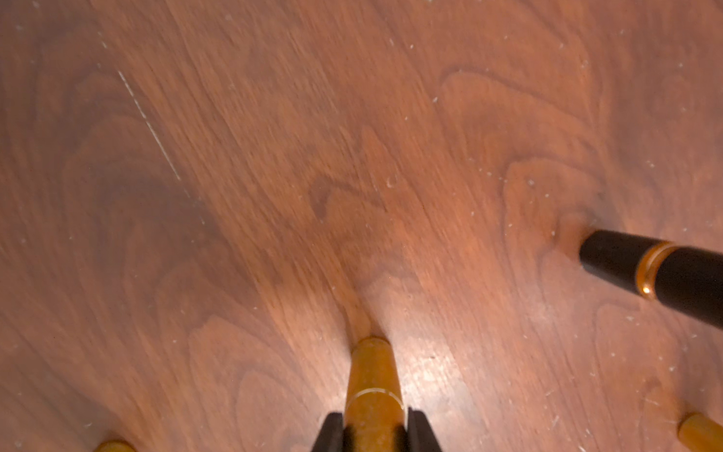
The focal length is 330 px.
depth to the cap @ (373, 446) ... 7.4 cm
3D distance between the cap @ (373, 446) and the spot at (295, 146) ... 9.3 cm
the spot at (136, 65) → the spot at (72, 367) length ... 10.9 cm
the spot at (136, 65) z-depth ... 11.6 cm
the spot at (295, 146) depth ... 12.3 cm
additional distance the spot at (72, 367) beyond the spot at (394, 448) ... 5.7 cm
